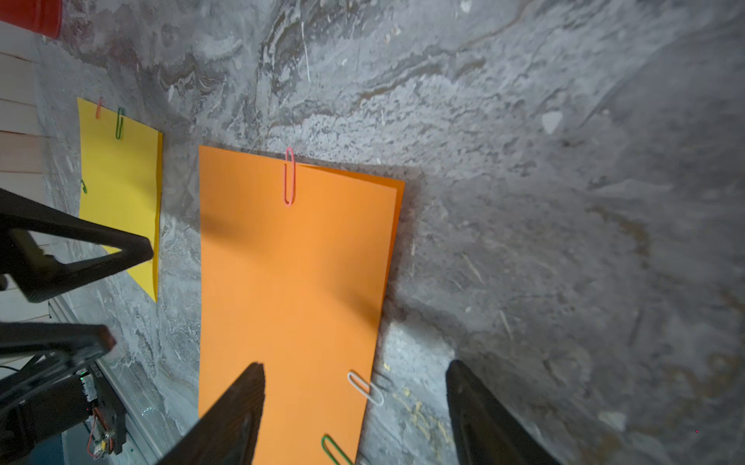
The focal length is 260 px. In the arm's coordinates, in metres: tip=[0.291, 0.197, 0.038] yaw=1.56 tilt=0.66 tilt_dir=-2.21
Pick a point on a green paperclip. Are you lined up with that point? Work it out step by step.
Green paperclip: pixel (119, 123)
Going straight down, the gripper lands at: (390, 344)
Offset right in the picture: about -0.286 m
Offset up in the picture: about 0.130 m
Picture right, in the arm's axes = (cos(yaw), sin(yaw)) = (cos(1.56), sin(1.56)) = (0.011, 1.000)
Picture up, in the arm's axes = (-sin(yaw), cos(yaw)) = (-1.000, 0.011)
Move = offset right * picture right + offset up * picture up = -0.286 * (0.011, 1.000) + 0.130 * (-1.000, 0.011) = (-0.133, -0.285) m
New position = tip + move = (0.291, 0.197) + (-0.133, -0.285) = (0.158, -0.088) m
Distance to move = sqrt((-0.133)^2 + (-0.285)^2) = 0.315 m
Lined up (within 0.02 m)? 0.315 >= 0.02, so no
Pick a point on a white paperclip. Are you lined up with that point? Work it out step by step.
White paperclip: pixel (364, 388)
Going straight down, the gripper lands at: (390, 344)
Offset right in the picture: about -0.014 m
Offset up in the picture: about -0.024 m
Picture right, in the arm's axes = (cos(yaw), sin(yaw)) = (cos(1.56), sin(1.56)) = (0.011, 1.000)
Picture up, in the arm's axes = (-sin(yaw), cos(yaw)) = (-1.000, 0.011)
Move = offset right * picture right + offset up * picture up = -0.014 * (0.011, 1.000) + (-0.024) * (-1.000, 0.011) = (0.024, -0.014) m
New position = tip + move = (0.291, 0.197) + (0.024, -0.014) = (0.315, 0.183) m
Distance to move = sqrt(0.024^2 + (-0.014)^2) = 0.028 m
Lined up (within 0.02 m)? 0.028 >= 0.02, so no
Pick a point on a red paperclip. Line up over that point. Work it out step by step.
Red paperclip: pixel (289, 176)
Going straight down, the gripper lands at: (390, 344)
Offset right in the picture: about -0.059 m
Offset up in the picture: about 0.072 m
Picture right, in the arm's axes = (cos(yaw), sin(yaw)) = (cos(1.56), sin(1.56)) = (0.011, 1.000)
Picture up, in the arm's axes = (-sin(yaw), cos(yaw)) = (-1.000, 0.011)
Move = offset right * picture right + offset up * picture up = -0.059 * (0.011, 1.000) + 0.072 * (-1.000, 0.011) = (-0.073, -0.058) m
New position = tip + move = (0.291, 0.197) + (-0.073, -0.058) = (0.218, 0.139) m
Distance to move = sqrt((-0.073)^2 + (-0.058)^2) = 0.093 m
Lined up before the move (within 0.02 m)? 0.093 >= 0.02, so no
